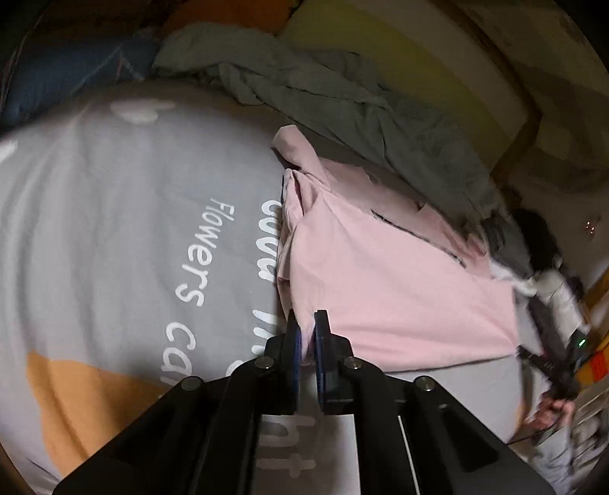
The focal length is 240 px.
<question>So how far away from us is the spot at pixel column 111, row 212 in this picture? Roughly is fine.</question>
<answer>126 mm</answer>
<question>Work out how far the spot at pixel column 284, row 64 is from the camera's viewpoint. Roughly is fine.</question>
<answer>513 mm</answer>
<question>How far is the spot at pixel column 348, row 162 located from the spot at pixel column 218, row 368? Roughly is fine.</question>
<answer>475 mm</answer>
<question>Can you measure the spot at pixel column 430, row 255 to the spot at pixel column 370, row 331? Roughly is fine.</question>
<answer>145 mm</answer>
